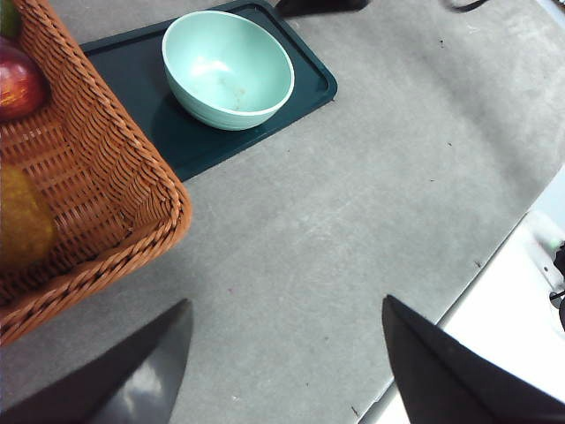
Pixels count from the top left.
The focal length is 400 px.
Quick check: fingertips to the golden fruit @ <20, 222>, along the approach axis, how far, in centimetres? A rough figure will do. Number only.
13
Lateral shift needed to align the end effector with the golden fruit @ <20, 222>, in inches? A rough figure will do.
7 to the left
